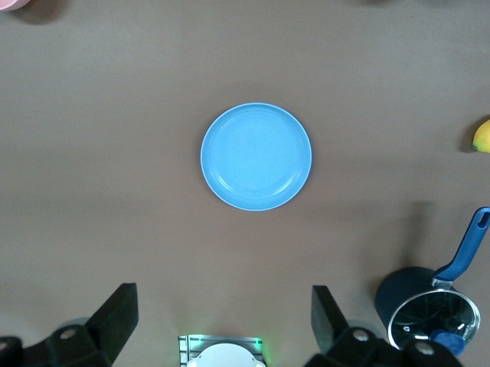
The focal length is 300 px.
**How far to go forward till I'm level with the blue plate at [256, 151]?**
Looks like 39.0 cm.

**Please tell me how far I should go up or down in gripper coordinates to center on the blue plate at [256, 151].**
Move the gripper 7.7 cm up.

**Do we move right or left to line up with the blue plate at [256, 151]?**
Right, no doubt.

